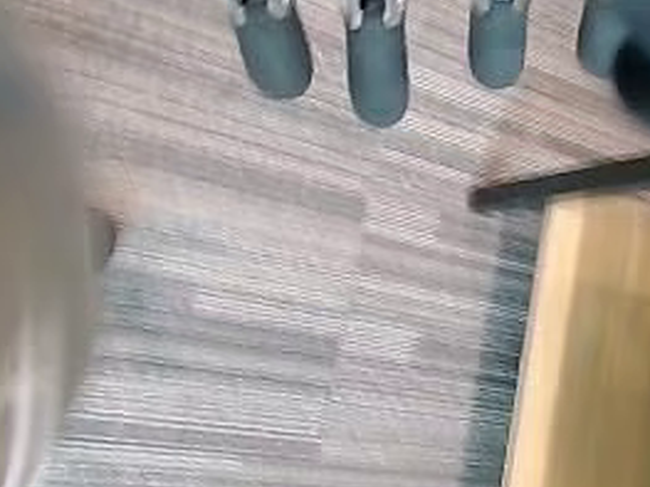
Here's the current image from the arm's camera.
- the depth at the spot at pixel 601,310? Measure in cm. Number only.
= 59.5
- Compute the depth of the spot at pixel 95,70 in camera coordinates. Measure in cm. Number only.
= 56.4
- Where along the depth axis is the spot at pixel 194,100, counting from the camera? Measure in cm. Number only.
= 59.2
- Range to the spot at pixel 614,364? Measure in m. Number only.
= 0.594
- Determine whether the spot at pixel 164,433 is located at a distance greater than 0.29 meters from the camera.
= yes
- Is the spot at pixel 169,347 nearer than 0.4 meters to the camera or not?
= no
